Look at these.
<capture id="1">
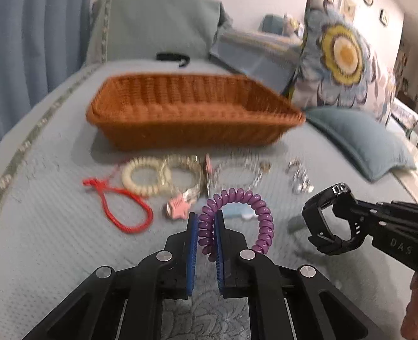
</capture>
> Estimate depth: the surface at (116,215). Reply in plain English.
Estimated at 0.16 m.
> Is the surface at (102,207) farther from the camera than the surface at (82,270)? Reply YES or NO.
YES
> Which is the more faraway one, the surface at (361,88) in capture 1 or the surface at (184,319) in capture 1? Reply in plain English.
The surface at (361,88) in capture 1 lies farther out.
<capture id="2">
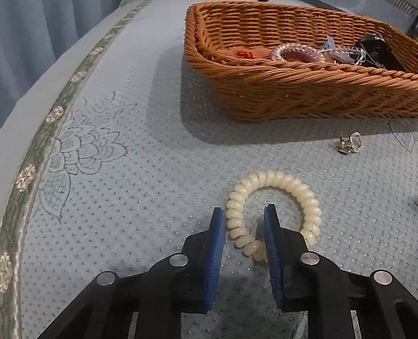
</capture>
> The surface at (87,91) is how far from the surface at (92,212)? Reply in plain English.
0.17 m or so.
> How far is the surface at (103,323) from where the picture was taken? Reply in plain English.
Depth: 0.05 m.
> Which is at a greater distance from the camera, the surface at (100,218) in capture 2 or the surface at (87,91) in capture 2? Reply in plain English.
That would be the surface at (87,91) in capture 2.
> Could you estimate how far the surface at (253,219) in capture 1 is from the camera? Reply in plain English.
The depth is 0.18 m.
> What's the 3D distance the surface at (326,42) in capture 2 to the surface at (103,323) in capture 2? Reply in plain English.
It comes to 0.33 m.
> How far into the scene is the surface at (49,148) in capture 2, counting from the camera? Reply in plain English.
I'd say 0.19 m.
